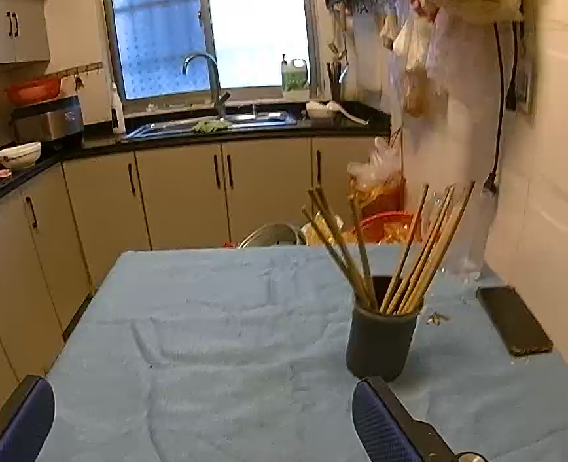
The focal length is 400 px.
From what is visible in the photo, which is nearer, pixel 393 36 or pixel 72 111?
pixel 393 36

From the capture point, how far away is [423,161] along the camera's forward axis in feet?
4.241

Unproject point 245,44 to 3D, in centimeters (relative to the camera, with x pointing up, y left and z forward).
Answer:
(103.4, 16.8, 205.1)

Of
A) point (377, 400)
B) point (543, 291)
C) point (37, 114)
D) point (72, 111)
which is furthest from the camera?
point (72, 111)

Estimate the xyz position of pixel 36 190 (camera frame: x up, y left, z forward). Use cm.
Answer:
(17.8, 94.6, 134.3)

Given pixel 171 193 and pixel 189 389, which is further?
pixel 171 193

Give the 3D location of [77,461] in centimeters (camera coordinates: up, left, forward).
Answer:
(-22.7, 19.5, 30.9)

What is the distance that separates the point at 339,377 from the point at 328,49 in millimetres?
1906

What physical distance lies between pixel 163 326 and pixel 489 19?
31.68 inches

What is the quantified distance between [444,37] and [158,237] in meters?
1.426

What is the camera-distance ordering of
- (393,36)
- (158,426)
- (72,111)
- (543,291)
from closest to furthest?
(158,426) → (543,291) → (393,36) → (72,111)

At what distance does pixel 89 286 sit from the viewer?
1817 millimetres

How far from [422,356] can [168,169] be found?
54.44 inches

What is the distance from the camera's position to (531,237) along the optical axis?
27.93 inches

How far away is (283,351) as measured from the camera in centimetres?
48.7

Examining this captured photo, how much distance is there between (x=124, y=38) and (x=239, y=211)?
127.5 cm

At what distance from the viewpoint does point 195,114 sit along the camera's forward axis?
2.026 metres

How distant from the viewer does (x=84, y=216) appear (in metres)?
1.675

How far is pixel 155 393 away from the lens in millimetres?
410

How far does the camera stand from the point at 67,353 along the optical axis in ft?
1.514

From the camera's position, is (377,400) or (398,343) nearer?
(377,400)

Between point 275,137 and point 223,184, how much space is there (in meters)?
0.297

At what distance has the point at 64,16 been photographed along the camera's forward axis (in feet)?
5.786
